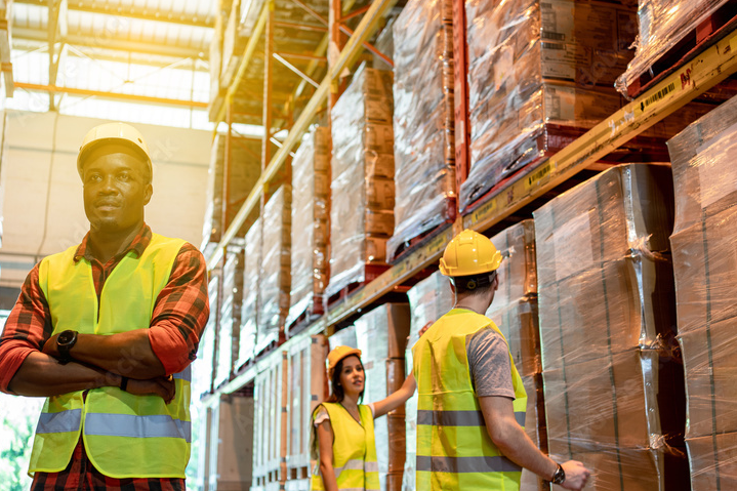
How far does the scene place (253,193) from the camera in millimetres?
10960

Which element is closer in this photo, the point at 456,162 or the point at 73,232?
the point at 456,162

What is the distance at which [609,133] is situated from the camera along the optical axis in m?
3.64

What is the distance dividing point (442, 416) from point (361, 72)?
4.11m

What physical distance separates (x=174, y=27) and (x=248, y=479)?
11.0 meters

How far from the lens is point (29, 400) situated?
908 inches

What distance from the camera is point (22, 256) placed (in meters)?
18.3

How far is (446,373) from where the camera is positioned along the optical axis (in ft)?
9.88

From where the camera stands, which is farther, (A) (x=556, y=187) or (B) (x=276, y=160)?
(B) (x=276, y=160)

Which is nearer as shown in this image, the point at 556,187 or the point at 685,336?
the point at 685,336

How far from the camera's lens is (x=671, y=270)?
10.7 ft

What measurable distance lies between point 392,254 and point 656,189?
8.92 feet

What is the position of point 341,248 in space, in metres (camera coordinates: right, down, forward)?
(-0.21, 0.02, 6.86)

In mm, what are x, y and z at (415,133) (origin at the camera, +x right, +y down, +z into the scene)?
(291, -692, 5533)

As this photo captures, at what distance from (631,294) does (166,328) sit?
183cm

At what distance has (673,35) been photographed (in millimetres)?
3187

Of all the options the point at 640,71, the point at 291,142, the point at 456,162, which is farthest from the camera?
the point at 291,142

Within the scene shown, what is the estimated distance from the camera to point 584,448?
3.36m

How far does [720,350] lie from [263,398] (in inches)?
285

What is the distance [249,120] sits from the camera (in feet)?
47.9

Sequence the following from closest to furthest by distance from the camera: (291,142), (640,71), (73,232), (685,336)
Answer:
1. (685,336)
2. (640,71)
3. (291,142)
4. (73,232)

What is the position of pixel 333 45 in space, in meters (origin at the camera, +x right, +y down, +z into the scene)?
(-0.31, -1.75, 7.81)

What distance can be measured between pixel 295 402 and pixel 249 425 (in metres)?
4.55
